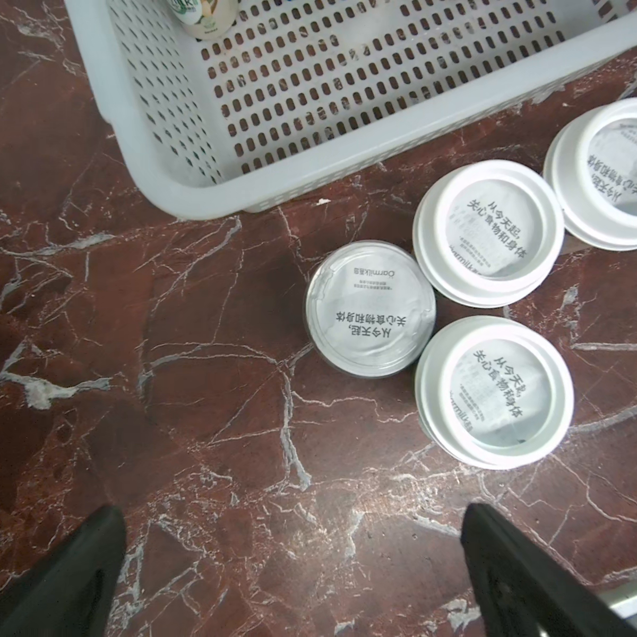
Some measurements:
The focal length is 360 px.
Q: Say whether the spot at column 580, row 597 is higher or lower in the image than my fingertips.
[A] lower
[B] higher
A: A
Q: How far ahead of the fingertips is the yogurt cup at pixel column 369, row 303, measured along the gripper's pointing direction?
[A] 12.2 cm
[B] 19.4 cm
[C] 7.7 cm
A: A
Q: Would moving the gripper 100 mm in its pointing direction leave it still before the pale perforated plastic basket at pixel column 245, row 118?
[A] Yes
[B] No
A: A
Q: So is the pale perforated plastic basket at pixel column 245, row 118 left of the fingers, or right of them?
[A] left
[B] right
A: A
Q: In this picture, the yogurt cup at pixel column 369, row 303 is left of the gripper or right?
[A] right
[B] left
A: A
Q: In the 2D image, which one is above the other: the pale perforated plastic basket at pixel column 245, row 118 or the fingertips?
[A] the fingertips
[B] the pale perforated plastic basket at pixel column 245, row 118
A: B
